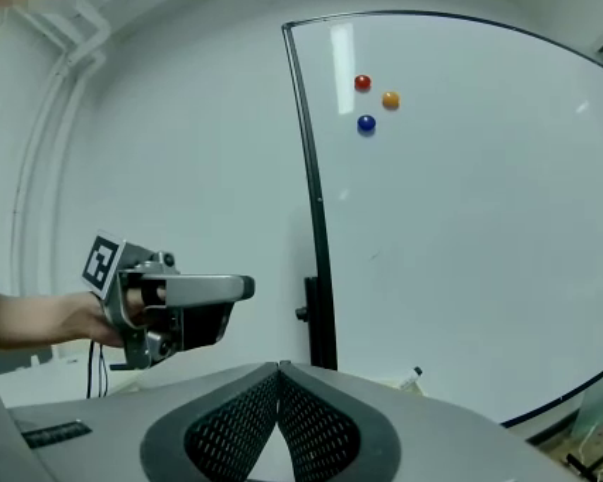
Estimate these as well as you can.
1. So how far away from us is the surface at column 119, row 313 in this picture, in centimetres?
About 15.7 centimetres.
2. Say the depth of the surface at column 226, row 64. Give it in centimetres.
About 100.1 centimetres.
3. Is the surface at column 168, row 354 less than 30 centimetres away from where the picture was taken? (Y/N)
Y.
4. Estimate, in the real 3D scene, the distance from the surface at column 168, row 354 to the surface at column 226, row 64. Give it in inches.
About 56.5 inches.
